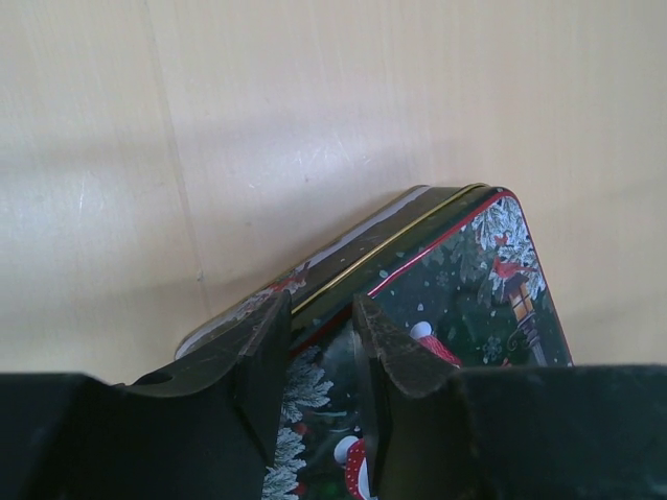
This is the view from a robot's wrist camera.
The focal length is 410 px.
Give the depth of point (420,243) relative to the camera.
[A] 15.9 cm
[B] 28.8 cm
A
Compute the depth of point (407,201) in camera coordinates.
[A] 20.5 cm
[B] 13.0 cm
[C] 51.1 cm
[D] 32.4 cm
A
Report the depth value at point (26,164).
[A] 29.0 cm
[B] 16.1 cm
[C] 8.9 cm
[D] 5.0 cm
B
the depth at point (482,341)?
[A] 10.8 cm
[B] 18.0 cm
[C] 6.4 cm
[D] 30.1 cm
B
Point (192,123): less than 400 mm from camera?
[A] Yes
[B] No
A
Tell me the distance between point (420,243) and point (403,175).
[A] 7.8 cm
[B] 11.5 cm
A
